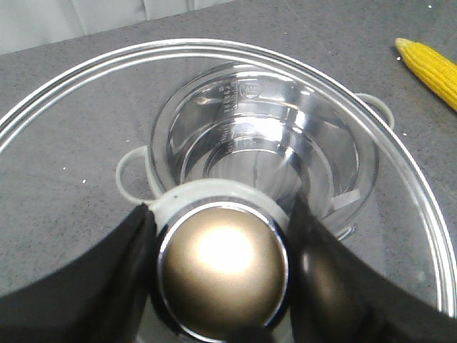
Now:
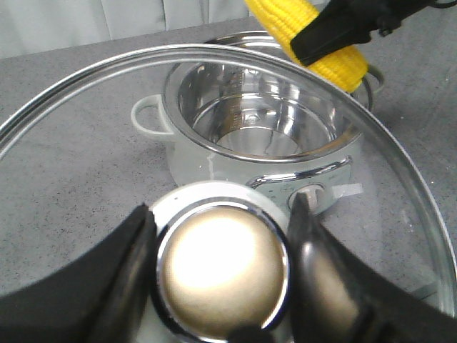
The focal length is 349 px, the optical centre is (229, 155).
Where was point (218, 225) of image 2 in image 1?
moved
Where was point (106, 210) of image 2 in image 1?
hidden
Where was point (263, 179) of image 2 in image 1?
hidden
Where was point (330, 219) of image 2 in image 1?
hidden
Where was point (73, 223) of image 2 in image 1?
hidden
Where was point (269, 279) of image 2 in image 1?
moved
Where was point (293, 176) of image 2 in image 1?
hidden
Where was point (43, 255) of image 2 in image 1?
hidden
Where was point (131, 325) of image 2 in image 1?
on the gripper
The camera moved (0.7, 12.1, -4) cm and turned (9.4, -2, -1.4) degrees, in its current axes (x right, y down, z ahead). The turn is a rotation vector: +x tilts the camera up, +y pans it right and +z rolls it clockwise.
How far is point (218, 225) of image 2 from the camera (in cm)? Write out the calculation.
Match in image 1: it moved, so can't triangulate
Estimated depth: about 11.0 cm
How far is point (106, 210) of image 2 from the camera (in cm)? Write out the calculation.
Match in image 1: hidden, so can't triangulate
Estimated depth: about 44.8 cm
